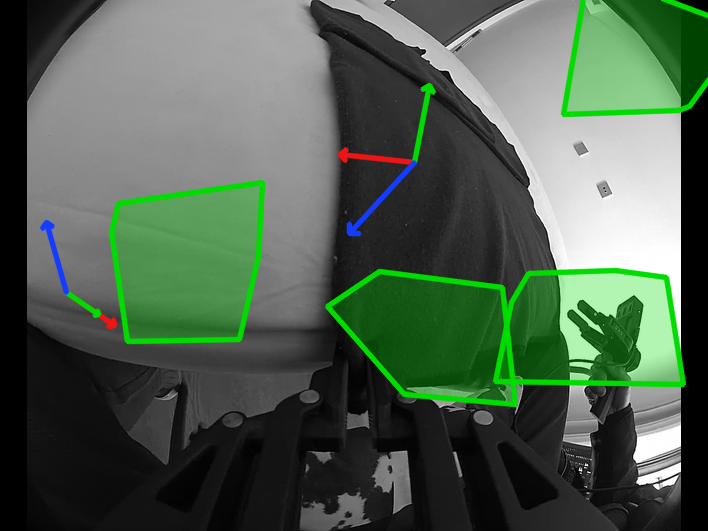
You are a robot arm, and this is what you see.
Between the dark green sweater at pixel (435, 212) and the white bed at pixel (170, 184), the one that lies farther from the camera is the dark green sweater.
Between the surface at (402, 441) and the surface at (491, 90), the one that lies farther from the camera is the surface at (491, 90).
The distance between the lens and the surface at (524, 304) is 20.2cm.
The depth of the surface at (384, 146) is 13.5cm.
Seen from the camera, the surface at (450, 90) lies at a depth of 26.3cm.
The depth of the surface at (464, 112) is 25.5cm.
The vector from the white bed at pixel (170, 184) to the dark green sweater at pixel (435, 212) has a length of 14.0cm.
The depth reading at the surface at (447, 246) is 14.0cm.
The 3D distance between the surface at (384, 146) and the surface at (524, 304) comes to 19.3cm.
